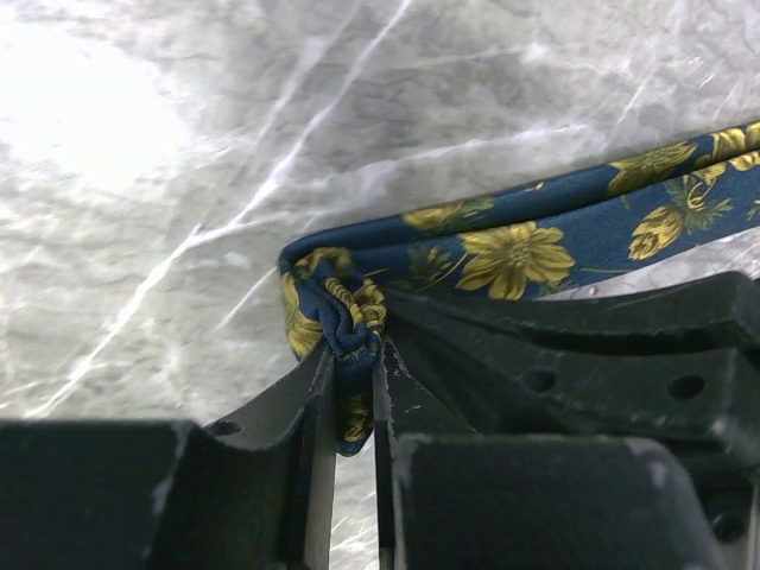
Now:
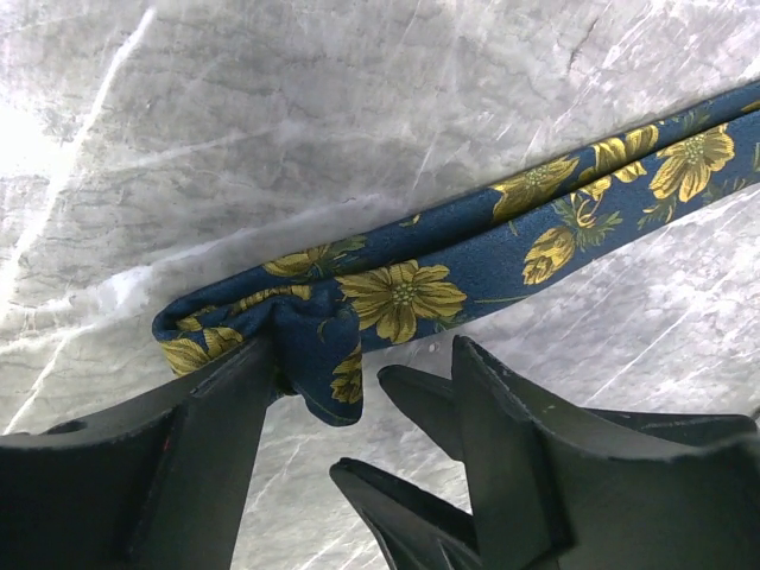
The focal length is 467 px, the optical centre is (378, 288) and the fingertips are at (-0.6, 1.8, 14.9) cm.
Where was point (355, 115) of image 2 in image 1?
[589, 46]
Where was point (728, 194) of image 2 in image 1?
out of view
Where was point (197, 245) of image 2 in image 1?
[436, 148]
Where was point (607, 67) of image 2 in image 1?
out of view
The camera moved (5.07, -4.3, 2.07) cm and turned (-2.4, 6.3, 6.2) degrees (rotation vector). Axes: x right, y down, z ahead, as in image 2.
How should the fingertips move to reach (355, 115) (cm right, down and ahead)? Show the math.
In image 1: (589, 46)
Lens distortion: small
Without the rotation = (589, 46) rotated by (2.4, -6.3, -6.2) degrees = (507, 12)
Shift in x = 507 - 355 = 152 px
Pixels from centre = 507 - 378 = 129 px
Depth = (focal length × move right - pixels from centre × move ahead) / shift = (467 × 5.07 - 129 × 2.07) / 152 = (2367.69 - 267.03) / 152 = 2100.66 / 152 = 13.8 cm
Right of the camera = (x - centre x) × depth / focal length = (355 - 378) × 13.8 / 467 = -0.7 cm
Down from the camera = (y - centre y) × depth / focal length = (115 - 288) × 13.8 / 467 = -5.1 cm
From the fingertips = (right, down, depth) - fingertips = (-0.7, -5.1, 13.8) - (-0.6, 1.8, 14.9) = (-0.1, -6.9, -1.1) cm
If I closed now, would that point be between the fingertips? no
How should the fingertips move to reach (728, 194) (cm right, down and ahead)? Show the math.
In image 1: out of view, so can't triangulate
Depth by eye ≈ 21.0 cm
Right of the camera ≈ 16.0 cm
Down from the camera ≈ -4.3 cm
From the fingertips = (right, down, depth) - fingertips = (16.0, -4.3, 21.0) - (-0.6, 1.8, 14.9) = (16.6, -6.1, 6.1) cm
If I closed now, would that point be between the fingertips? no
